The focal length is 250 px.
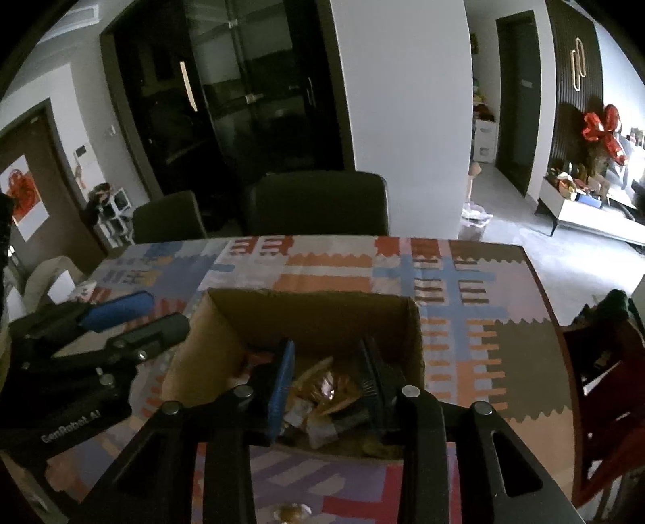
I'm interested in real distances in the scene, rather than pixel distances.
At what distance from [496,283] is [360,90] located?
988 millimetres

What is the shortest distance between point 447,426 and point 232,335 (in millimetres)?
306

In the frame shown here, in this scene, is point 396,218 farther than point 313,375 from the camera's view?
Yes

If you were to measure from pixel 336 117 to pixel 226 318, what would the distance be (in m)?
1.15

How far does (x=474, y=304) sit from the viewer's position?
37.0 cm

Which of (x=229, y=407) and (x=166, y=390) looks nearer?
(x=229, y=407)

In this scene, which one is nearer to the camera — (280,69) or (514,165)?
(280,69)

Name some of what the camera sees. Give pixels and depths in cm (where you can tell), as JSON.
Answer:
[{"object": "open cardboard box", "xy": [315, 318], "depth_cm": 26.4}, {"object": "loose round candy", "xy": [290, 513]}]

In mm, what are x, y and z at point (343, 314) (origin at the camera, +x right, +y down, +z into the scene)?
(17, 37, 250)

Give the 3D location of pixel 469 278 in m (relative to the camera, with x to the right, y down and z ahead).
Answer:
(0.268, 0.002, 0.411)

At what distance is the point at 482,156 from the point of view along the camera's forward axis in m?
2.51

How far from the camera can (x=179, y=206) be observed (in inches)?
28.01

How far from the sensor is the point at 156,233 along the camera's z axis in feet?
2.48

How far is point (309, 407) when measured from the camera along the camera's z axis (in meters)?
0.28

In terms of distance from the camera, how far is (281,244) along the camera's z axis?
0.57 meters

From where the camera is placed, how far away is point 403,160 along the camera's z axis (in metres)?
1.09

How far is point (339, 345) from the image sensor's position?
29.7 centimetres

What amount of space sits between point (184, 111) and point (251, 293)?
5.473ft
